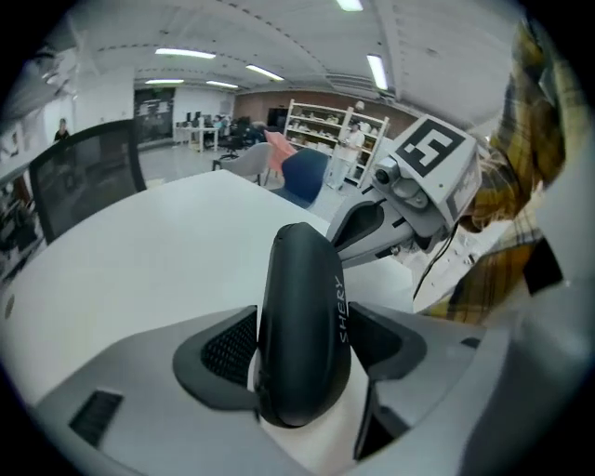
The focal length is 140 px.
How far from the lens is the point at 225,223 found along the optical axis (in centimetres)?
23.4

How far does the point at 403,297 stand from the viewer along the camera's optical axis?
0.647 ft

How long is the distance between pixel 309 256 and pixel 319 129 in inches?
191.75

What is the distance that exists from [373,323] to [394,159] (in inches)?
5.92

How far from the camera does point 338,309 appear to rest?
0.104 meters

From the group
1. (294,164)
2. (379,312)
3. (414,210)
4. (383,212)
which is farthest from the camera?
(294,164)

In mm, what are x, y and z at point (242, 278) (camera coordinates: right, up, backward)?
(-74, -53, -167)

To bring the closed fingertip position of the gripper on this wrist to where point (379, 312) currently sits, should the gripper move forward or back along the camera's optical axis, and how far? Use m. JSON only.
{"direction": "back", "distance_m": 0.028}

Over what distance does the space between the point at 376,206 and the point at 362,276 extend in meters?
0.118

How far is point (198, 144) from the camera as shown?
343.9 cm

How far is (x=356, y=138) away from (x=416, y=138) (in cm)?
380.6

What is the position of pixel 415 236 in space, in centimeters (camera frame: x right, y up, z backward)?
(11.5, 0.0, -11.9)

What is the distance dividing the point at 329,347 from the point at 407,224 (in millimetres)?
127

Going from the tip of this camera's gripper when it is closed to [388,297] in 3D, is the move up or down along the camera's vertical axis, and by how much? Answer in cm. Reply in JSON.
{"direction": "down", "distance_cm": 4.3}

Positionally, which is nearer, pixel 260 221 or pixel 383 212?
pixel 383 212

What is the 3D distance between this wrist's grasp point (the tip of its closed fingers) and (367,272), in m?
0.156

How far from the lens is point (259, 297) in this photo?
0.156 meters

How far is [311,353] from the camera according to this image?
3.05 inches

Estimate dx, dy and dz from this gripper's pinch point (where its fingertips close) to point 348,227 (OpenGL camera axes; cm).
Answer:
(5.4, 6.6, -6.7)

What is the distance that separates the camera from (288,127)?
400.6cm

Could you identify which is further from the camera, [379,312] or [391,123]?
[391,123]

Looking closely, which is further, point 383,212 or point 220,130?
point 220,130

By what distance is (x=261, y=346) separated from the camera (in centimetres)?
9.0

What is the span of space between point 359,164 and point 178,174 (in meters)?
4.266

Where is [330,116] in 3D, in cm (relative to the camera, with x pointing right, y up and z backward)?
(87.0, 352.0, -332.3)

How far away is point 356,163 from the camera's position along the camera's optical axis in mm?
3382

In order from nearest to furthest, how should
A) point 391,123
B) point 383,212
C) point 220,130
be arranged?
point 383,212
point 391,123
point 220,130
